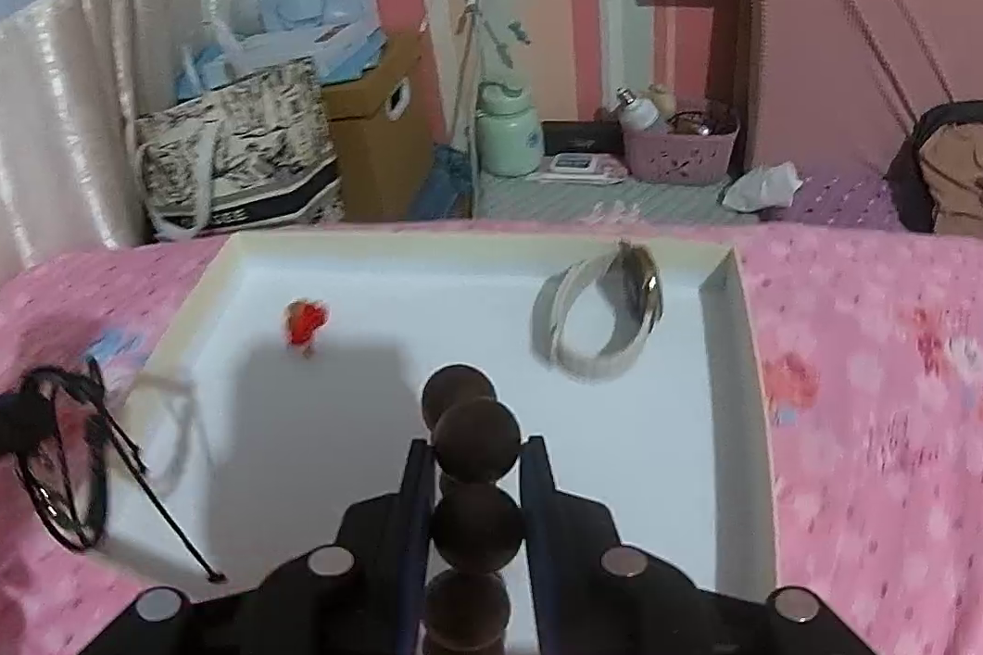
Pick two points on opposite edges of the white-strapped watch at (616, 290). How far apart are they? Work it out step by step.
Actual span ≈ 7.8 cm
Endpoints: (568, 372), (642, 246)
Span in the image = √((642 - 568)² + (372 - 246)²) = 146 px
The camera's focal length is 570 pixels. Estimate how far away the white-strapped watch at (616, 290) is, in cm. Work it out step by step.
Distance from the camera = focal length × actual span / span in the image = 570 × 7.8 / 146 = 30.5 cm
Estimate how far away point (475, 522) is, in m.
0.109
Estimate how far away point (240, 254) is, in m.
0.381
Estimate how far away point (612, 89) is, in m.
0.943
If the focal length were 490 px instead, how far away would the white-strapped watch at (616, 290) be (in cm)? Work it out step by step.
Distance from the camera = focal length × actual span / span in the image = 490 × 7.8 / 146 = 26.2 cm
